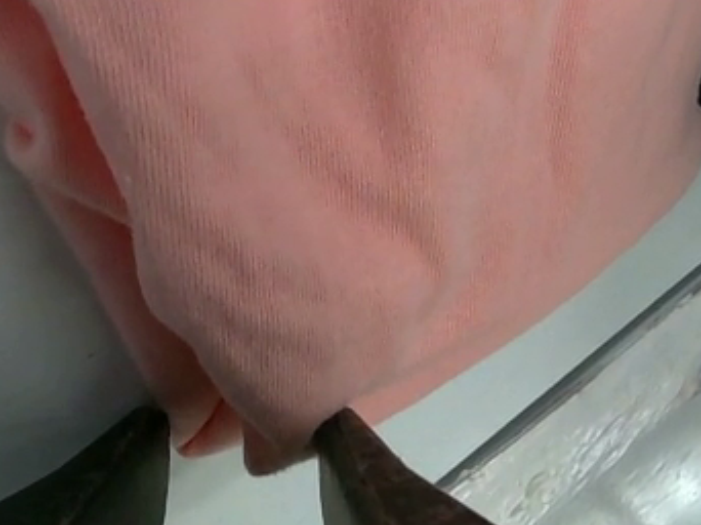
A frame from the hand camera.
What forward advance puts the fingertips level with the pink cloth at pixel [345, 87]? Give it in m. 0.009
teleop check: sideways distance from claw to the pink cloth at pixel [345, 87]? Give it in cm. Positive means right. 1.6
